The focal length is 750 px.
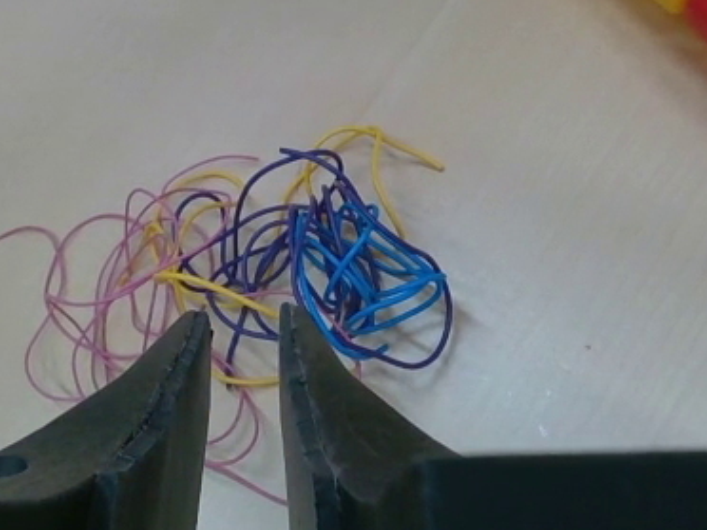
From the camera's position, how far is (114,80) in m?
0.33

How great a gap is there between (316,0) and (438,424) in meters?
0.18

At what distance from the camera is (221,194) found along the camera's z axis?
28.9 cm

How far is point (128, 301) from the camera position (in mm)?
284

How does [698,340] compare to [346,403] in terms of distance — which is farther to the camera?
[698,340]

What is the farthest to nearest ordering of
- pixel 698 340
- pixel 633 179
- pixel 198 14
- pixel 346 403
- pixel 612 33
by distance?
pixel 198 14
pixel 612 33
pixel 633 179
pixel 698 340
pixel 346 403

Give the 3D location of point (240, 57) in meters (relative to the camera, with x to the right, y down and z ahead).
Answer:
(-0.048, -0.088, 0.314)

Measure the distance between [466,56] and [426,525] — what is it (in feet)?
0.85

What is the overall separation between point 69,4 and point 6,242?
0.433 ft

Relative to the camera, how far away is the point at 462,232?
0.838ft

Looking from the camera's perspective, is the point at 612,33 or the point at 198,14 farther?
the point at 198,14

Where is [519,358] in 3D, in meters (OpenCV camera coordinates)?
(0.050, 0.028, 0.235)

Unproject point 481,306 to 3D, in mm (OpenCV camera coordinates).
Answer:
(40, 13, 244)

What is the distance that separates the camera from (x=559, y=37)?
273mm

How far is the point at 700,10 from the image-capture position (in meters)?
0.23

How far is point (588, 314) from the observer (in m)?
0.23

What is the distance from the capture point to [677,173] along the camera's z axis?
0.24 m

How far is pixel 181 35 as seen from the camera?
33.0cm

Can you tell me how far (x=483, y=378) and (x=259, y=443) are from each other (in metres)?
0.07

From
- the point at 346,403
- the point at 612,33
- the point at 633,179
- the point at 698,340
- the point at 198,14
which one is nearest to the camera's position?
the point at 346,403

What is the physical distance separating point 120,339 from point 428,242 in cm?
12.1

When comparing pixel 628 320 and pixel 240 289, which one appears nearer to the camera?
pixel 628 320

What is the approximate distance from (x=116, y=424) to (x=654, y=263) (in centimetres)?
18.9
